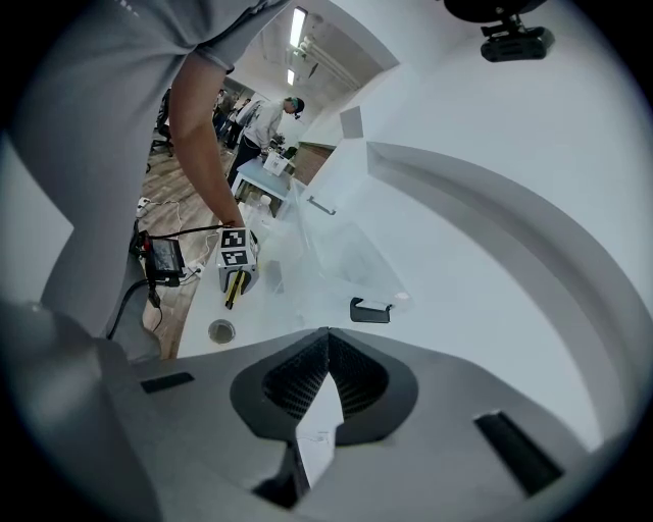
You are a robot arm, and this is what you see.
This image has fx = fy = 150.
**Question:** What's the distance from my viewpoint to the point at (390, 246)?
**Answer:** 607 mm

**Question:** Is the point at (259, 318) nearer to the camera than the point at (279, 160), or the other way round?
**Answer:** the point at (259, 318)

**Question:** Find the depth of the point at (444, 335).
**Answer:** 351 mm

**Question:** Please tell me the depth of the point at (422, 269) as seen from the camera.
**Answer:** 472 mm

